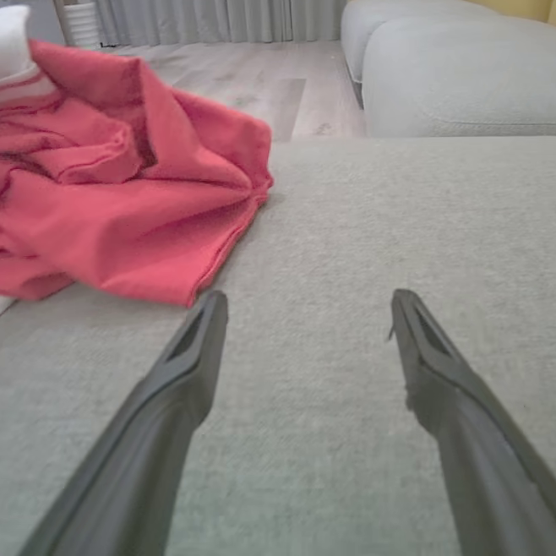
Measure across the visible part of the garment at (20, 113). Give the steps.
Actual size: about 14.4 cm
Edges: (10, 6), (38, 298)
Size in the image = sqrt((38 - 10)^2 + (298 - 6)^2) = 293 px
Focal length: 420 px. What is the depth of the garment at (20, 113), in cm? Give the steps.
Depth = focal length * actual size / size in the image = 420 * 14.4 / 293 = 20.6 cm
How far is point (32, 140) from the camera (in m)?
0.206
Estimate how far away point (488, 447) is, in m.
0.065
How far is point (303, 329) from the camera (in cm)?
18.7
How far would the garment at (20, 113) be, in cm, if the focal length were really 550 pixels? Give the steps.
Depth = focal length * actual size / size in the image = 550 * 14.4 / 293 = 27.0 cm
